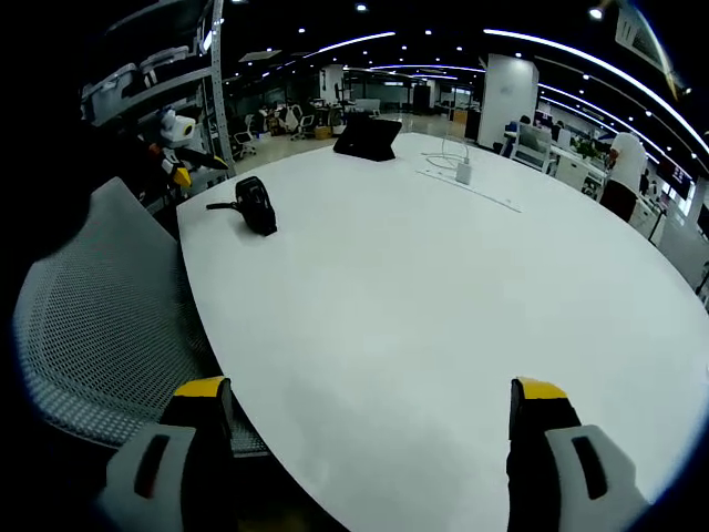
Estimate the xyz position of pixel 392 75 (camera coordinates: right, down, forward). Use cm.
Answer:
(77.3, -533.5, 471.6)

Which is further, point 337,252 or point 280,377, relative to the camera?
point 337,252

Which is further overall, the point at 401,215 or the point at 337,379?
the point at 401,215

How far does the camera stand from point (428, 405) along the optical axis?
0.577 feet

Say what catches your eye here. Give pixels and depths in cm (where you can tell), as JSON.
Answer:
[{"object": "mesh chair", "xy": [101, 321]}, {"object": "tape measure", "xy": [256, 204], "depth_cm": 34.1}]

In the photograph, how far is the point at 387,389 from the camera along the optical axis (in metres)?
0.19

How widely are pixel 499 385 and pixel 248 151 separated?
186.83 inches

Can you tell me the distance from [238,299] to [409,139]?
3.298ft

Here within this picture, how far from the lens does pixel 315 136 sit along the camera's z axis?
4.29 metres

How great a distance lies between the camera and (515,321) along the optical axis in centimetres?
23.3

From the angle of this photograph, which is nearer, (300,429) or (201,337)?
(300,429)

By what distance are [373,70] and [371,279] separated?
270.66 inches

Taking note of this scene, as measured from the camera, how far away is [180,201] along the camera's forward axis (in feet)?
2.80

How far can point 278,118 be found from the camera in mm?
4323

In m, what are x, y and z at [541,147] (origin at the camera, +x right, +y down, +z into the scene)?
(2.076, -1.459, 1.886)

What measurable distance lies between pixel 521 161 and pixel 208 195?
3.08 metres

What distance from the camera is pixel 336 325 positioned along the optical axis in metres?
0.24

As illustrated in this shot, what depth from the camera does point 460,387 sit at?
185mm
